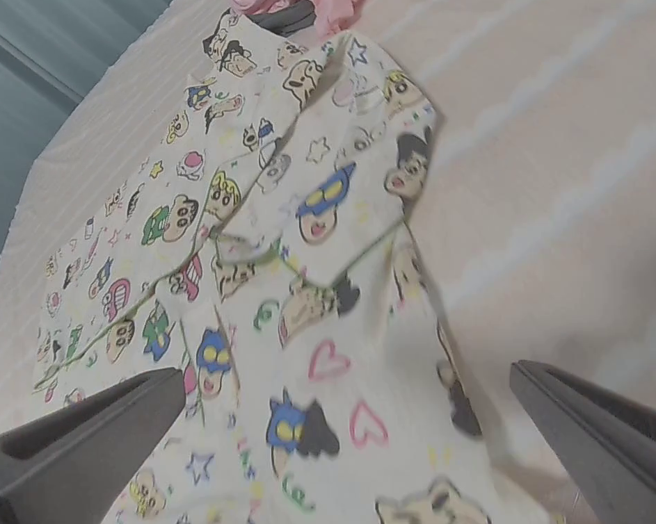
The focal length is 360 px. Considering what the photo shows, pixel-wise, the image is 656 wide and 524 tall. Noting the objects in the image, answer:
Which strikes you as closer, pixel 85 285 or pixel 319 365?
pixel 319 365

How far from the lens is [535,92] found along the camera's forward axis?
18.8 cm

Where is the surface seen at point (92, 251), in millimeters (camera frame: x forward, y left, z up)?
(465, 338, 4)

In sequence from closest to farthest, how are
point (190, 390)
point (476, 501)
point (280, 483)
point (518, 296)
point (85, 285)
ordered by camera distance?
point (476, 501), point (518, 296), point (280, 483), point (190, 390), point (85, 285)

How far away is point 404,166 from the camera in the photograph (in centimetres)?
21.3

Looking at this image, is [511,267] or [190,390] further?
[190,390]

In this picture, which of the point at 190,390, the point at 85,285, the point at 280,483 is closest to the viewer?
the point at 280,483

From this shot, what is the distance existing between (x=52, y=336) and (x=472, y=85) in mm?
594

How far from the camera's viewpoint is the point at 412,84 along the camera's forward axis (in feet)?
0.75

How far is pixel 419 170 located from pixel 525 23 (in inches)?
5.76

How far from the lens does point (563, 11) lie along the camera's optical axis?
19.0 cm

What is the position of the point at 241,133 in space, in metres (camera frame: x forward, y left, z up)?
(0.341, 0.089, 0.127)

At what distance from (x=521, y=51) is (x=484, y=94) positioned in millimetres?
46

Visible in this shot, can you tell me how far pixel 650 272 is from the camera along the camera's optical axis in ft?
0.43

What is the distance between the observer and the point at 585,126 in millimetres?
165

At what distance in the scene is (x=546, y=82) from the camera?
0.18 metres

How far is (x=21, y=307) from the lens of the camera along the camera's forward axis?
60.6 cm

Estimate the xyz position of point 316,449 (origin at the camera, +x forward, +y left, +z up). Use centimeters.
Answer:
(18.3, 0.6, -9.9)

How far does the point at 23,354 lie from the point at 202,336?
505mm

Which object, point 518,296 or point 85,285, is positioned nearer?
point 518,296

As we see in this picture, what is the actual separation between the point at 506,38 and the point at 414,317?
8.24 inches

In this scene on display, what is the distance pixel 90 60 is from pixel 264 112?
60.33 inches

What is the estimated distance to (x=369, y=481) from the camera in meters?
0.16
